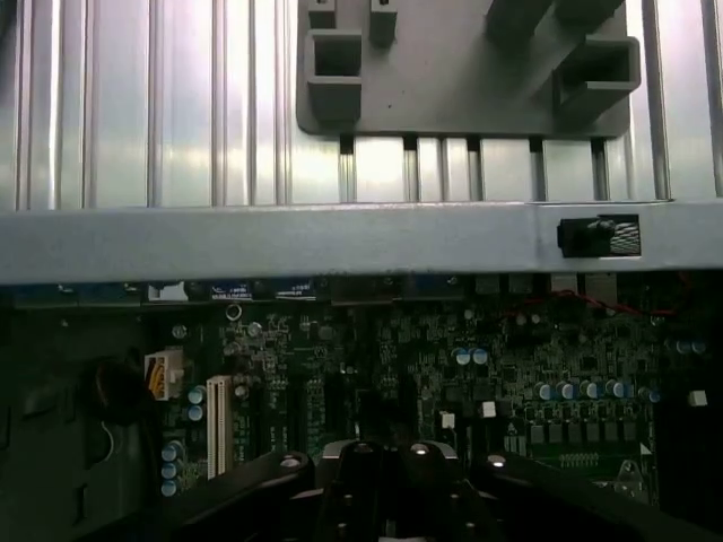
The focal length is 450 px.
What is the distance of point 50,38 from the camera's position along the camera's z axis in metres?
0.27

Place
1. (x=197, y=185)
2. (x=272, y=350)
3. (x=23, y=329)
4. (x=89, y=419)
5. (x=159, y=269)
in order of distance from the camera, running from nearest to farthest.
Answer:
1. (x=159, y=269)
2. (x=23, y=329)
3. (x=89, y=419)
4. (x=272, y=350)
5. (x=197, y=185)

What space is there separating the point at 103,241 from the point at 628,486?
0.28m

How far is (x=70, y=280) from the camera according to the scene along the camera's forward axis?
0.324 ft

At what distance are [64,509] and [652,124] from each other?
1.230 ft

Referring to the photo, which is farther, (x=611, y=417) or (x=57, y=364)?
(x=611, y=417)

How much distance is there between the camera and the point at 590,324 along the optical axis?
0.823 feet

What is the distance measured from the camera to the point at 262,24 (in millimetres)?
278

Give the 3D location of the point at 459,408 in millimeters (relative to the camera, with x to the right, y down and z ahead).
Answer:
(54, 72, 241)

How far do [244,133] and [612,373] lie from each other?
0.846 feet

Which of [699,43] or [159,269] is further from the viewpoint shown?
[699,43]

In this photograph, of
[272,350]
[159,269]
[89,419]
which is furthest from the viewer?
[272,350]

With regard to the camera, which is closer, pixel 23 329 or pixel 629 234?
pixel 629 234

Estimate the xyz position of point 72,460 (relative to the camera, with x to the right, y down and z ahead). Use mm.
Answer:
(-117, 75, 179)

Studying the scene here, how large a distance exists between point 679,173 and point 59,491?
36.9 centimetres

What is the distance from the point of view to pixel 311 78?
0.23 metres

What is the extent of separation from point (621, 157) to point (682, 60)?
0.08 m

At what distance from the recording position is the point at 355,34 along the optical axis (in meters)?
0.23

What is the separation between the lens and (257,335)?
0.805ft

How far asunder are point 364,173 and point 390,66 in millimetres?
68

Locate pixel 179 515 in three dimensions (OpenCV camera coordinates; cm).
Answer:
(-3.3, 4.3, 7.9)

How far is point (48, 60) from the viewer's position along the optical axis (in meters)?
0.27

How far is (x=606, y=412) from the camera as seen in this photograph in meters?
0.25
